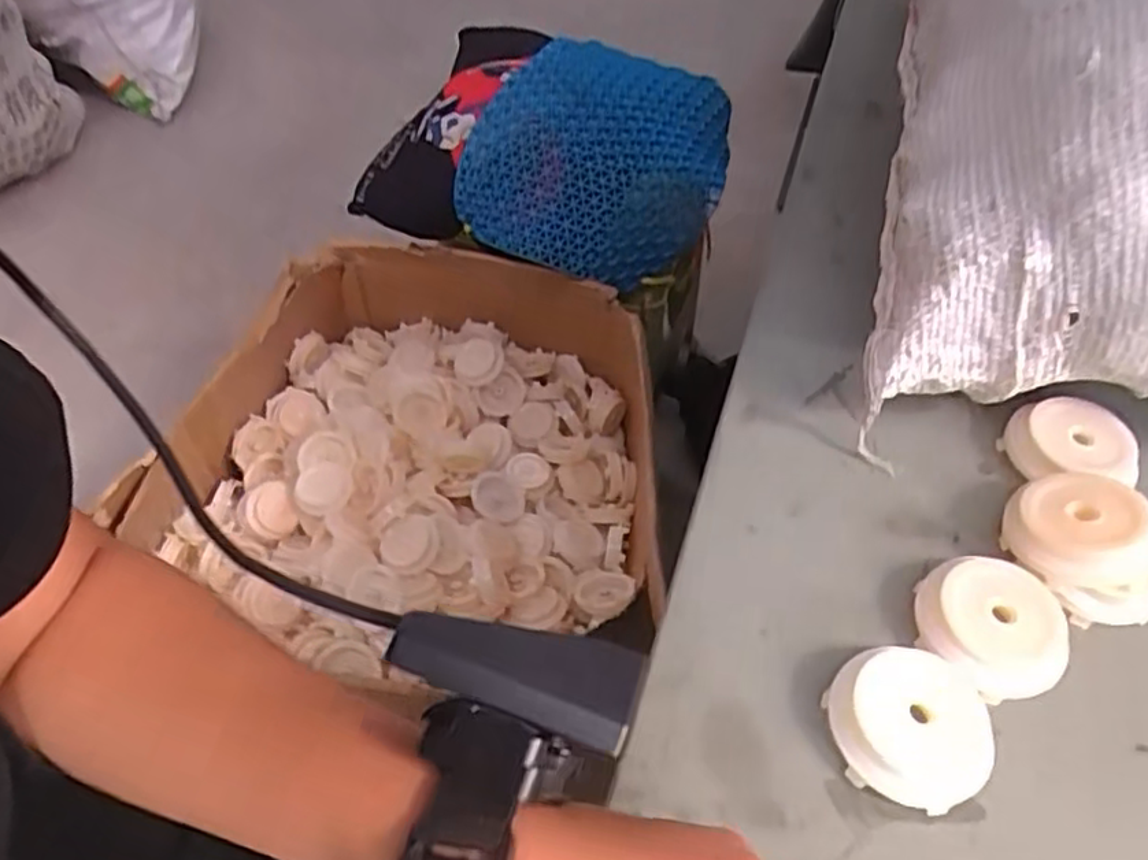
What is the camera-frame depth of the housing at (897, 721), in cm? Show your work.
Opposite edges: (829, 730), (993, 730)
Actual size across the view: about 6.2 cm
Size in the image = 993 - 829 = 164 px
Focal length: about 820 px
Depth = focal length * actual size / size in the image = 820 * 6.2 / 164 = 31.0 cm
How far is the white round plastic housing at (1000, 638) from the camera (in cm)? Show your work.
Opposite edges: (916, 628), (1068, 628)
Actual size across the view: about 6.2 cm
Size in the image = 1068 - 916 = 152 px
Depth = focal length * actual size / size in the image = 820 * 6.2 / 152 = 33.4 cm
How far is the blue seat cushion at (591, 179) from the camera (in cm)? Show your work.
Opposite edges: (474, 123), (719, 202)
Actual size across the view: about 31.3 cm
Size in the image = sqrt((719 - 474)^2 + (202 - 123)^2) = 257 px
Depth = focal length * actual size / size in the image = 820 * 31.3 / 257 = 99.9 cm
